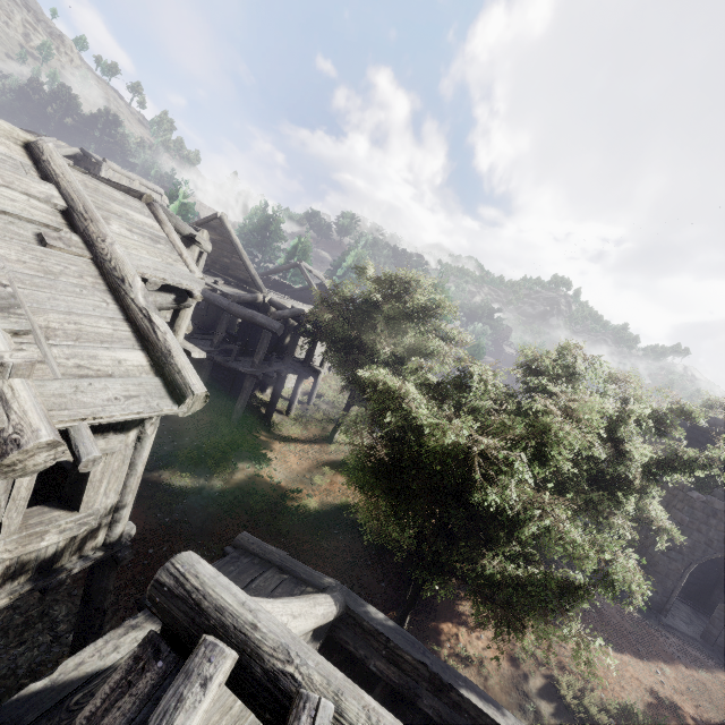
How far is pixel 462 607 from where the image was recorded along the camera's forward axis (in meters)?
11.3

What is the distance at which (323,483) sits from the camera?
51.4 ft

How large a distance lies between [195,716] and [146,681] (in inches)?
32.5

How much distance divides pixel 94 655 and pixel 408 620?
26.8 ft

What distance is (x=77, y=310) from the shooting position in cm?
521

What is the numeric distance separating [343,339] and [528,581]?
10.6 meters

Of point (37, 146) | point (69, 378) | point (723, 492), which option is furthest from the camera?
point (723, 492)

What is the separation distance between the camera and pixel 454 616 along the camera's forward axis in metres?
10.8

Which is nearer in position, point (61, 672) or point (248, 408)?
point (61, 672)

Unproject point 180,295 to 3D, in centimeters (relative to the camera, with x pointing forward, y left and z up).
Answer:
(838, 420, 156)

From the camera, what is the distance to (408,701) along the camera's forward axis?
6359 millimetres

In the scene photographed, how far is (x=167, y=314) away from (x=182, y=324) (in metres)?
2.91

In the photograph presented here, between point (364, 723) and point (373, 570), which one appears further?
point (373, 570)

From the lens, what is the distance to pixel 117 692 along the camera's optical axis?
89.0 inches

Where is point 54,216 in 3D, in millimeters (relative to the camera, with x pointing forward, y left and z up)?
(6090, 5167, 2445)

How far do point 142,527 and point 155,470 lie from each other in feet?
7.75

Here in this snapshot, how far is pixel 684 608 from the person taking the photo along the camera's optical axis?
61.2 feet

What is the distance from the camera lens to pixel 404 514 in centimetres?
853

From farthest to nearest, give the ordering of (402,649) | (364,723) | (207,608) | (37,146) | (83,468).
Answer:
(37,146) → (402,649) → (83,468) → (207,608) → (364,723)

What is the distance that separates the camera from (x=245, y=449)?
15.1m

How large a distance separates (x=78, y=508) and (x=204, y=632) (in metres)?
4.33

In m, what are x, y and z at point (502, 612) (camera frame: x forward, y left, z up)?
(6.54, -2.52, -4.51)
